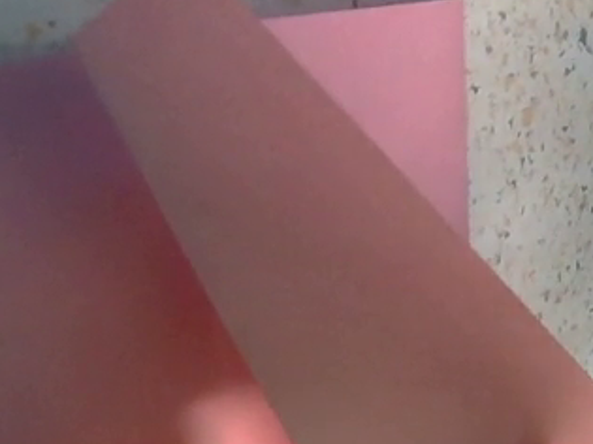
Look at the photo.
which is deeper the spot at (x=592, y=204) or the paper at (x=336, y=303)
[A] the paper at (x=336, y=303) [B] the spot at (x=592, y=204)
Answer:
[B] the spot at (x=592, y=204)
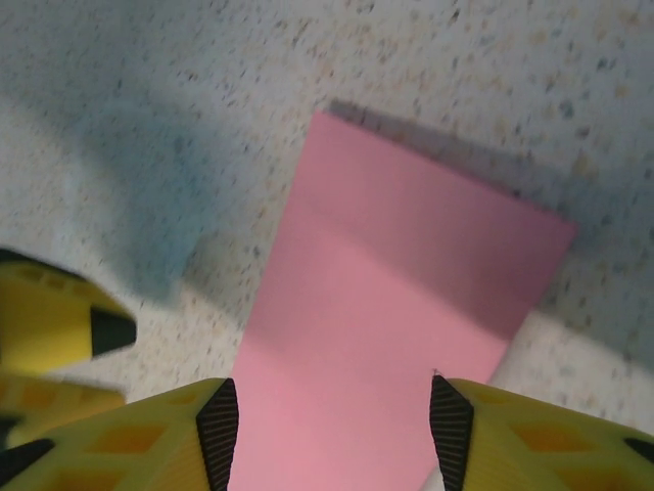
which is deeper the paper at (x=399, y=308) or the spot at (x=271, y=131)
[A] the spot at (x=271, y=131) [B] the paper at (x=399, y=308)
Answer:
[A] the spot at (x=271, y=131)
